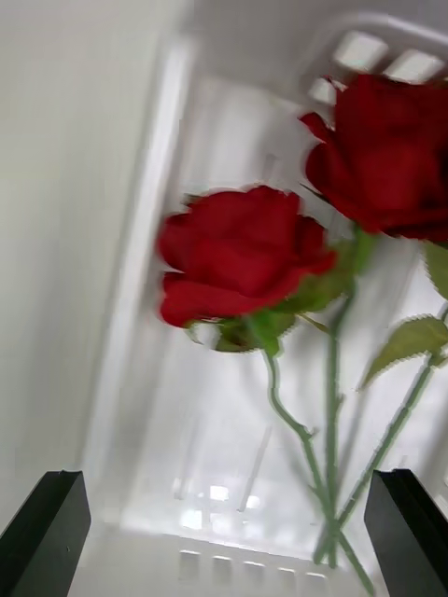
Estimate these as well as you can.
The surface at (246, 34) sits 219 mm from the camera.
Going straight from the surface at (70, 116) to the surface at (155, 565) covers 311 mm.
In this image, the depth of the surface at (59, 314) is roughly 252 mm.
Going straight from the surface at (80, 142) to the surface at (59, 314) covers 114 mm.
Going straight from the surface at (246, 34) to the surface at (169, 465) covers 294 mm.
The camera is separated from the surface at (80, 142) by 229 mm.
